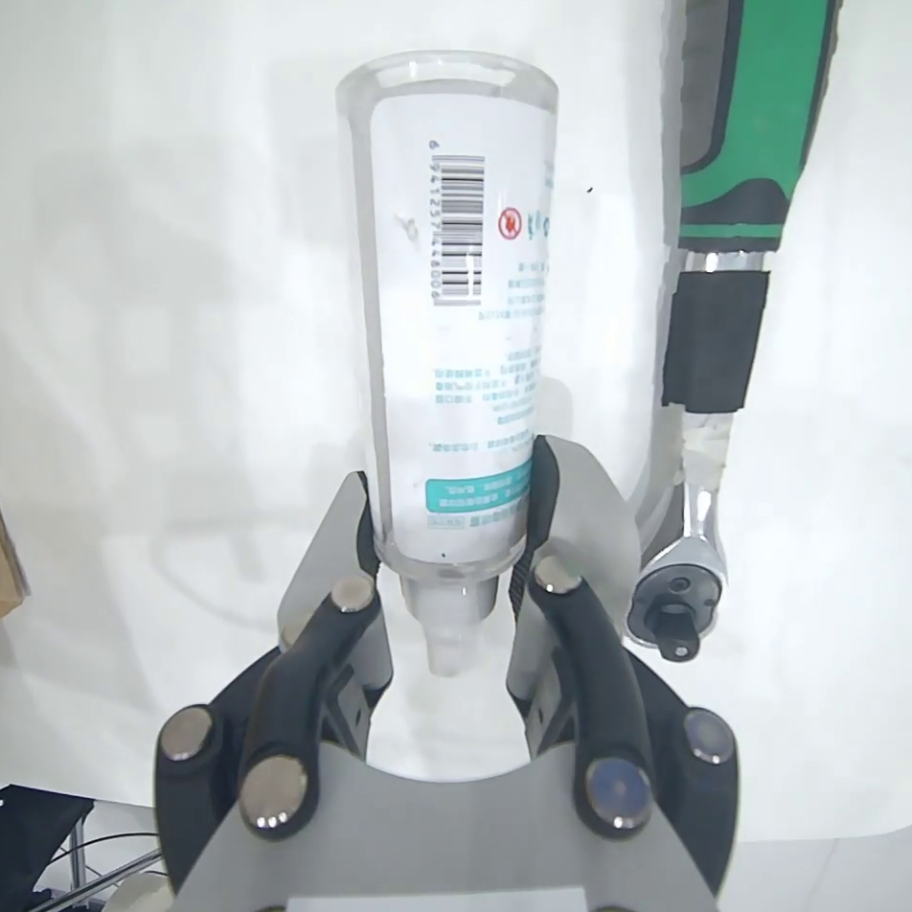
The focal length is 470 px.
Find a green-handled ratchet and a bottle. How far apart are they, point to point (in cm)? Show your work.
Green-handled ratchet: at (761, 11), depth ≈ 7.4 cm
Bottle: at (445, 137), depth ≈ 6.8 cm
Offset in the image plane ≈ 6.5 cm
Depth offset = 7.4 - 6.8 = 0.6 cm
Total distance = sqrt(offset in the image plane^2 + depth offset^2) = sqrt(6.5^2 + 0.6^2) = 6.5 cm
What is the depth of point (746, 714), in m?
0.182
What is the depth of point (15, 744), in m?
0.266
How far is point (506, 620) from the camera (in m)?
0.181
